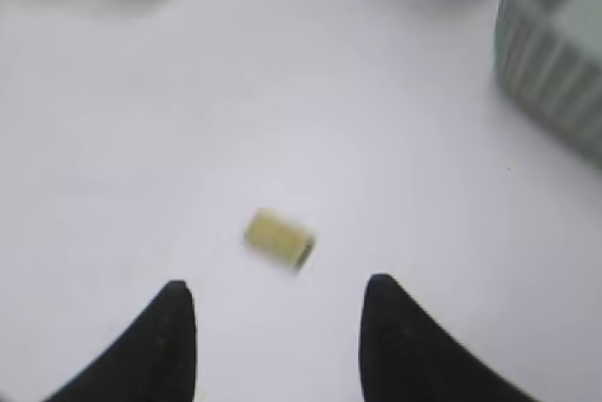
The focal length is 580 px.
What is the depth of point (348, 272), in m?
0.298
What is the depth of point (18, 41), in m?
0.350
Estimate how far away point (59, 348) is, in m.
0.304
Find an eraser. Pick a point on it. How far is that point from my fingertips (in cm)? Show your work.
Where the fingertips would meet: pixel (278, 325), depth ≈ 12.1 cm
Eraser: pixel (279, 239), depth ≈ 30.8 cm
Ahead = object depth - fingertip depth = 30.8 - 12.1 = 18.7 cm
Right of the fingertips ≈ -0.1 cm
Down from the fingertips ≈ -0.7 cm
Total distance = √(ahead² + right² + down²) = √(18.7² + (-0.1)² + (-0.7)²) = 18.7 cm
